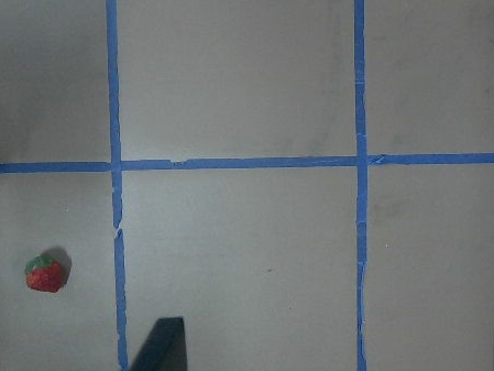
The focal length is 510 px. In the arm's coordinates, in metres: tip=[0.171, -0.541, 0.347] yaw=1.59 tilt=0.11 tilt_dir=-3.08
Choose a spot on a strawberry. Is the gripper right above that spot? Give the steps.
Strawberry: at (44, 271)
Spot straight below the gripper: (316, 204)
Error right in the picture ≈ -0.261 m
Error up in the picture ≈ -0.056 m
Picture right, in the arm's axes = (cos(yaw), sin(yaw)) = (cos(1.59), sin(1.59)) = (-0.019, 1.000)
Picture up, in the arm's axes = (-sin(yaw), cos(yaw)) = (-1.000, -0.019)
Move = error right × picture right + error up × picture up = -0.261 × (-0.019, 1.000) + (-0.056) × (-1.000, -0.019) = (0.061, -0.260) m
New position = tip + move = (0.171, -0.541) + (0.061, -0.260) = (0.232, -0.801) m
Length of the move = √(0.061² + (-0.260)²) = 0.267 m
Lined up (within 0.02 m)? 0.267 ≥ 0.02, so no
